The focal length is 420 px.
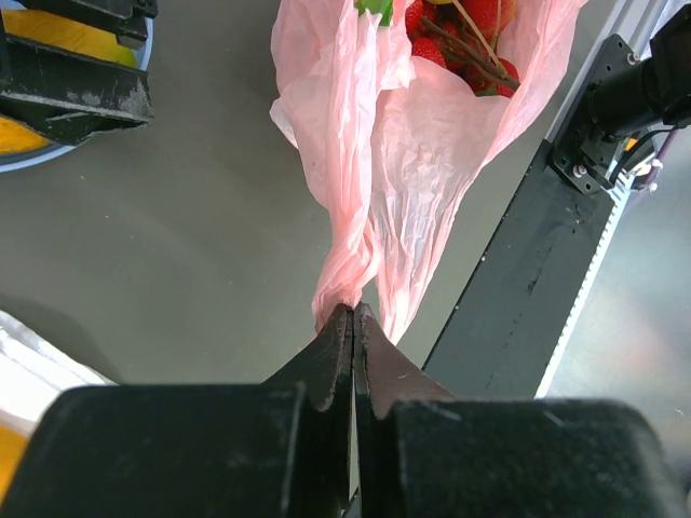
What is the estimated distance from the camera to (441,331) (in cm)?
36.2

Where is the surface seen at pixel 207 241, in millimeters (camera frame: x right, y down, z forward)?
(-99, -13, 290)

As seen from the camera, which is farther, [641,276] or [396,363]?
[641,276]

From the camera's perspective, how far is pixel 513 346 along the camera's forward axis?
38.4cm

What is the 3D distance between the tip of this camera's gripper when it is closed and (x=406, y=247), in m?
0.040

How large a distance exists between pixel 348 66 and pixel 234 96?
0.187 meters

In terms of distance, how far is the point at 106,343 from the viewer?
26.1 cm

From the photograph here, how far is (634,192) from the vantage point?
0.477m

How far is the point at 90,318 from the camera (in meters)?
0.258

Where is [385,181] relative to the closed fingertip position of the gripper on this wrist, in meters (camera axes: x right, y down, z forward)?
(0.014, -0.053, 0.036)

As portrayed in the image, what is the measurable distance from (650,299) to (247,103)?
47.3cm

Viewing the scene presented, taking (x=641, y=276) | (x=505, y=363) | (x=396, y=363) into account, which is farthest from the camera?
(x=641, y=276)

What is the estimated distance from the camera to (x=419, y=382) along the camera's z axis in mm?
84

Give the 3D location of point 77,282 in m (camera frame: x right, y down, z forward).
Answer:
(-0.169, 0.014, 0.257)

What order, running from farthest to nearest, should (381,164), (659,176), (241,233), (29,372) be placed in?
(659,176)
(241,233)
(29,372)
(381,164)

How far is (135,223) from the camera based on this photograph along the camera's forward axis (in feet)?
0.895

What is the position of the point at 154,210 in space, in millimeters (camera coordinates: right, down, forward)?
(-130, -32, 278)

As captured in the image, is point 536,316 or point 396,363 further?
point 536,316

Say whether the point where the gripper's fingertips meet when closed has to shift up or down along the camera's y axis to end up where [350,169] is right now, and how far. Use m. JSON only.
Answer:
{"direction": "up", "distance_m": 0.050}

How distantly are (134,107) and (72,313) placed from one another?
0.490ft

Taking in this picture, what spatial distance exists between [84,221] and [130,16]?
148 mm

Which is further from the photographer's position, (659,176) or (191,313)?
(659,176)

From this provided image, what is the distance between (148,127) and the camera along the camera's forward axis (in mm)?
280

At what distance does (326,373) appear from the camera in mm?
87

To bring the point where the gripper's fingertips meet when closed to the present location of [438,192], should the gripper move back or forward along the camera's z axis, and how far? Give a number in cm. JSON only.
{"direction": "forward", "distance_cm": 4.0}

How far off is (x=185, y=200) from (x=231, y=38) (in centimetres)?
12.7

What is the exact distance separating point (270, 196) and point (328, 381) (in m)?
0.244
